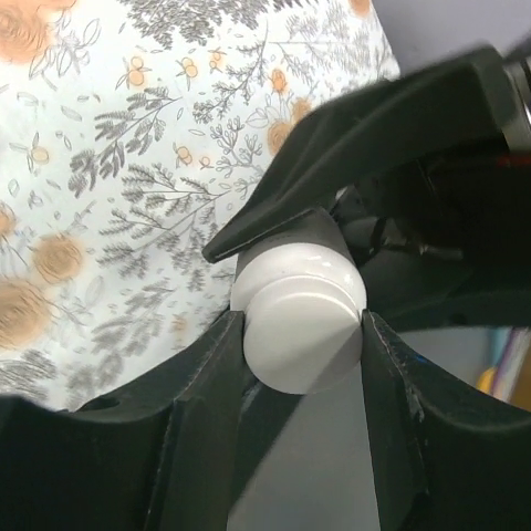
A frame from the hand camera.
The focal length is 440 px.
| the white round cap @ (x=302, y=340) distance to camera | 136mm |
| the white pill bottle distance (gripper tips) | 21mm |
